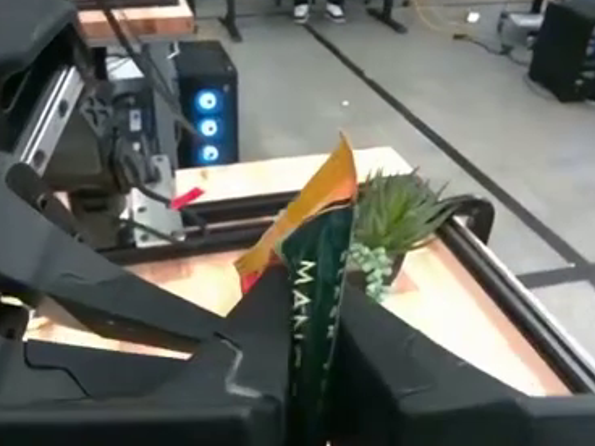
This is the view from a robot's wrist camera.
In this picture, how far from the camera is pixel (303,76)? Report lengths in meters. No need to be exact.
3.38 meters.
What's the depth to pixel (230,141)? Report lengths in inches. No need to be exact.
93 inches.
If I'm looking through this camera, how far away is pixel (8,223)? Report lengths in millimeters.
123 millimeters.
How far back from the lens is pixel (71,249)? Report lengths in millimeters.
129 millimeters.
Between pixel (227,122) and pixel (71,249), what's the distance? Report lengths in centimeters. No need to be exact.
222 centimeters.
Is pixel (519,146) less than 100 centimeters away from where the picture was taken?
No.
